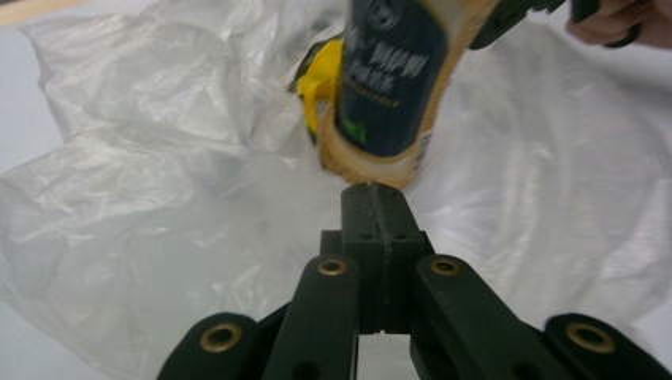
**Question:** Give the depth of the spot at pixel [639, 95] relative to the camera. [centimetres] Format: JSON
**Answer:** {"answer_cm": 26.5}

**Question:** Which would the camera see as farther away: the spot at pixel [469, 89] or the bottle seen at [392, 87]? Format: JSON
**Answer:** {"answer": "spot at pixel [469, 89]"}

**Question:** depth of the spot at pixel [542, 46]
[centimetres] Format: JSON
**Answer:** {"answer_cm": 29.1}

